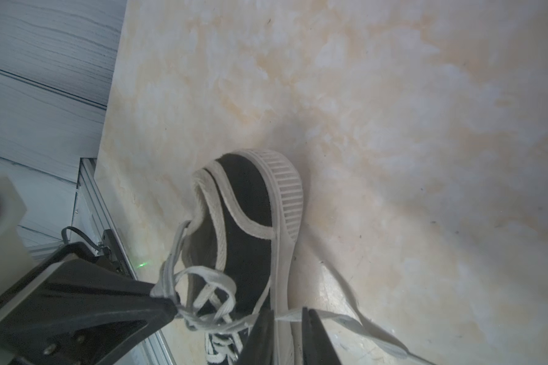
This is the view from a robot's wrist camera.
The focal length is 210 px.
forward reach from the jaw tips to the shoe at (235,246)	3.9 centimetres.
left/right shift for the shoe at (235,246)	Left 3.4 centimetres.
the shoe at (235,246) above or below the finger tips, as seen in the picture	Above.
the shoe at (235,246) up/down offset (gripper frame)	Up 0.3 centimetres.
